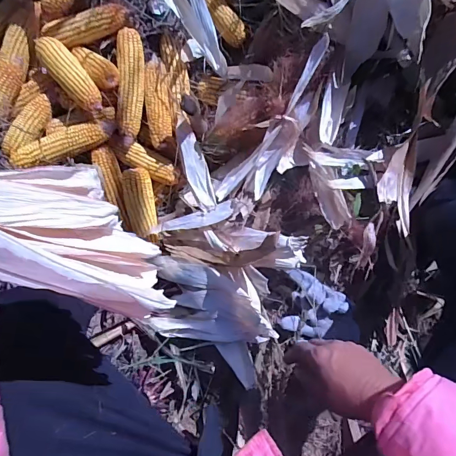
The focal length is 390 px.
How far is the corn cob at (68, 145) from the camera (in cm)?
71.1
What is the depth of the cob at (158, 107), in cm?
74.5
